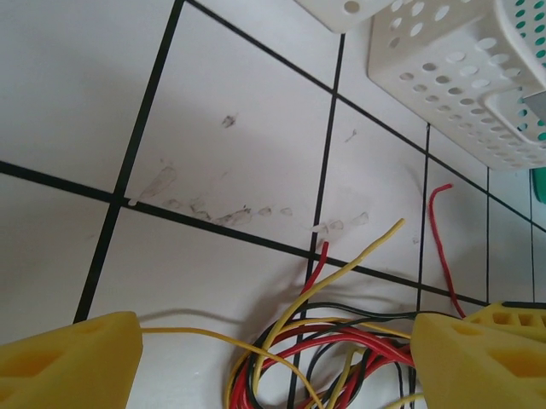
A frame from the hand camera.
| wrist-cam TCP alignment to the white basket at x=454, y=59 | right by 10 cm; up by 6 cm |
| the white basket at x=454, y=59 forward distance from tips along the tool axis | 14 cm |
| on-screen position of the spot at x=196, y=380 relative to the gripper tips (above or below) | below |
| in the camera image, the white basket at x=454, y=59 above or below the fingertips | above |
